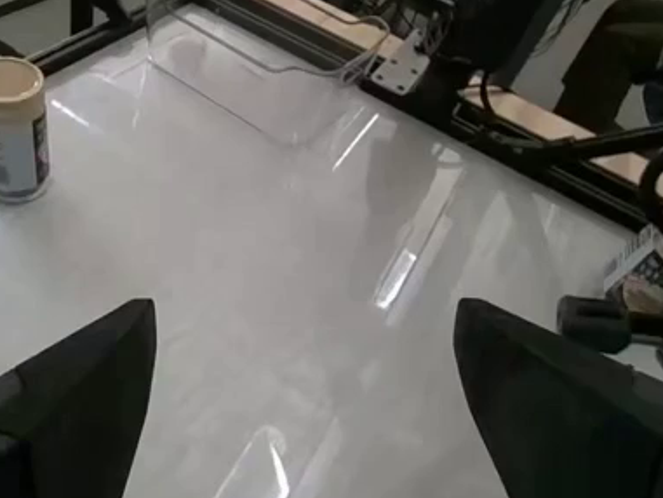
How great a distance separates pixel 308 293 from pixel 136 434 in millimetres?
417

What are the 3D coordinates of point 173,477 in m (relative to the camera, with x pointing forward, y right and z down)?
(0.374, -0.107, 0.154)

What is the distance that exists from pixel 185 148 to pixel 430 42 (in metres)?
0.37

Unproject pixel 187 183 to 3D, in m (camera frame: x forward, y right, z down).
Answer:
(0.548, -0.145, -0.065)

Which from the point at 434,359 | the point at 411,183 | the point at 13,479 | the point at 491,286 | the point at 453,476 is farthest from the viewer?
the point at 411,183

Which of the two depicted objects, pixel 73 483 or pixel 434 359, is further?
pixel 434 359

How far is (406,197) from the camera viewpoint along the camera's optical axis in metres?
0.63

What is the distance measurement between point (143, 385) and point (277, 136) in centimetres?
56.4

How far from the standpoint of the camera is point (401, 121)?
0.73m

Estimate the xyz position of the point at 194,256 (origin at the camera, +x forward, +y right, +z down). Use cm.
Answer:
(49.4, -12.4, 0.7)

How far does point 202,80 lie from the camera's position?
0.66 metres

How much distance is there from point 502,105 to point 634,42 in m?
1.46

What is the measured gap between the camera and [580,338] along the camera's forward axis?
0.35 metres

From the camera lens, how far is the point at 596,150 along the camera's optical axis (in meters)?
0.68

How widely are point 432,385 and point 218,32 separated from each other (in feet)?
1.76

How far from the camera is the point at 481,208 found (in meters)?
0.66

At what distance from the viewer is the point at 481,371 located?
9.8 cm

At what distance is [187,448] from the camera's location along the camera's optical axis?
389mm

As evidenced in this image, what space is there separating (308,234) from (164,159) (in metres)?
0.17

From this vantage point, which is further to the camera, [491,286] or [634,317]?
[491,286]

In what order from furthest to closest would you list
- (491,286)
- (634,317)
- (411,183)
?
(411,183) → (491,286) → (634,317)

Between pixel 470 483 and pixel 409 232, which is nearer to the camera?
pixel 470 483

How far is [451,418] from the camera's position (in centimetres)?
47.4
